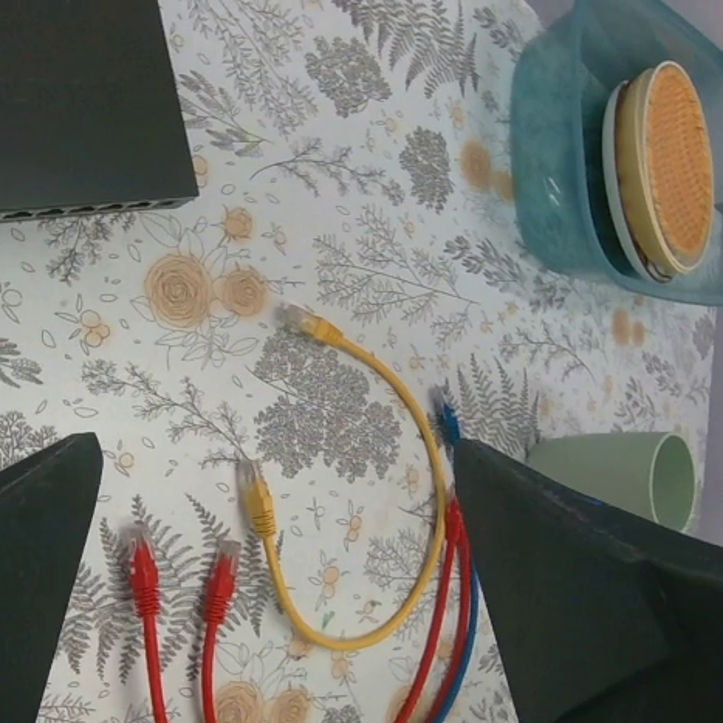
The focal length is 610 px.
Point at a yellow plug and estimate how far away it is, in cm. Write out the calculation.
Location: (253, 488)
Edge pixels: (241, 460), (272, 536)
Size in the image = √((272 - 241)² + (536 - 460)²) = 82 px
Actual size ≈ 4.5 cm
Distance from the camera = focal length · actual size / size in the image = 610 · 4.5 / 82 = 33.5 cm
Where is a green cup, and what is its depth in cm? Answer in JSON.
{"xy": [641, 472], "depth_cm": 42.0}
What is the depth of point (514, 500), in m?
0.110
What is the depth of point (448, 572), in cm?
43.3
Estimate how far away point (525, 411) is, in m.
0.512
